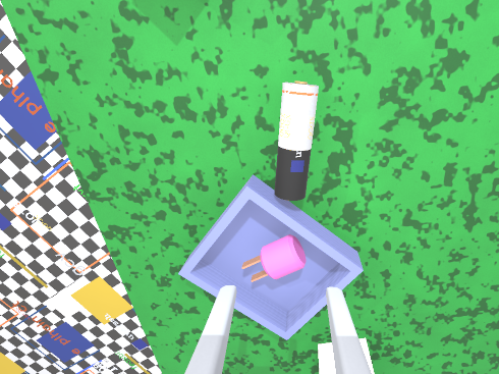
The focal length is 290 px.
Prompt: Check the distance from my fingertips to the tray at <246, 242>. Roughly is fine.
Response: 12 cm

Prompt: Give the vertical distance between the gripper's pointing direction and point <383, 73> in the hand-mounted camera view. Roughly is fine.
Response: 6 cm up

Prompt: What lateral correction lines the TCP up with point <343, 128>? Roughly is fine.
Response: 4 cm right

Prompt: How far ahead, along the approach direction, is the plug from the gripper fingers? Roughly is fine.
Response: 8 cm

